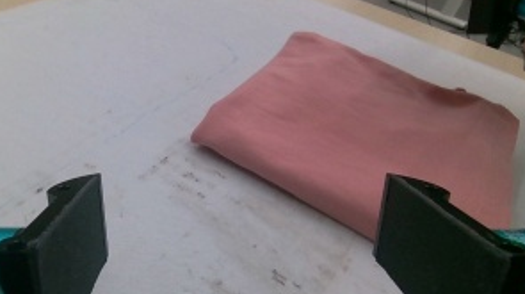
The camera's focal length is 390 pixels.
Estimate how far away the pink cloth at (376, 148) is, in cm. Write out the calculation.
Real span ≈ 19.7 cm
Endpoints: (231, 93), (512, 201)
Apparent span = √((512 - 231)² + (201 - 93)²) = 301 px
Depth = focal length × real span / apparent span = 390 × 19.7 / 301 = 25.5 cm
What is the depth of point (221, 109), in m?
0.254
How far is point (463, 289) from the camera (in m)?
0.075
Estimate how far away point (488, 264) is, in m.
0.069
